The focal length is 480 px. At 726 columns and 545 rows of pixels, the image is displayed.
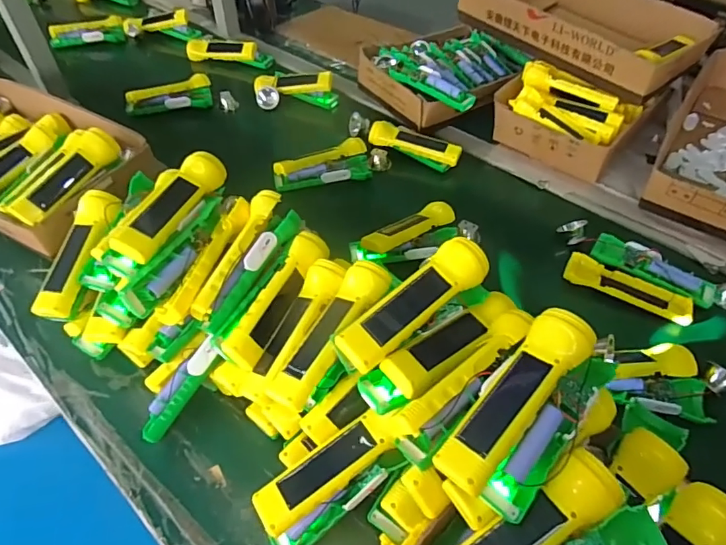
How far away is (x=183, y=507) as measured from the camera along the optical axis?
486 mm

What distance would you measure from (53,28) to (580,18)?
51.22 inches

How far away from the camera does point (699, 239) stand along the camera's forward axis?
2.436ft

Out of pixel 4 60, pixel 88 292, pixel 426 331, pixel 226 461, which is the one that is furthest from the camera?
pixel 4 60

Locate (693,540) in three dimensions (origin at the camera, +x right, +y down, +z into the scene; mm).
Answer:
(250, 202, 362)

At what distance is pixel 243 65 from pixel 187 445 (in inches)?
37.29

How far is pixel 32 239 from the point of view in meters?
0.690

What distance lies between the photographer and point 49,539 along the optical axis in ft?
4.037

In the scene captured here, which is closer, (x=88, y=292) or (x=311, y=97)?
(x=88, y=292)

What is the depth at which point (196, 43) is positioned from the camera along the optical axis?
3.881 feet

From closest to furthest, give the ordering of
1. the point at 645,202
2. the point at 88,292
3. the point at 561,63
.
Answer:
the point at 88,292 < the point at 645,202 < the point at 561,63

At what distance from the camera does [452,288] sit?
1.498 ft

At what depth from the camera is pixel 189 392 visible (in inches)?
20.49

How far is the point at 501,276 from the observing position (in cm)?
70.1

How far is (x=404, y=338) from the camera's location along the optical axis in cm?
43.8

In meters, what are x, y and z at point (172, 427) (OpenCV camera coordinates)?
(-0.211, 0.171, 0.535)

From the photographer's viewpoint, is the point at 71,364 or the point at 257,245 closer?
the point at 257,245

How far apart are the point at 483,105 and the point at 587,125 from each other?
188 mm

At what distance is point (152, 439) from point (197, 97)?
0.757m

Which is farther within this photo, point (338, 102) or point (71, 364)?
point (338, 102)

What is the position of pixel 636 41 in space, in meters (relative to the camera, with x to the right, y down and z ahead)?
(0.546, -0.459, 0.957)

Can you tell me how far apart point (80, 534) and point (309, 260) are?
1180 millimetres

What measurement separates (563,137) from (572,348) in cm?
55.8
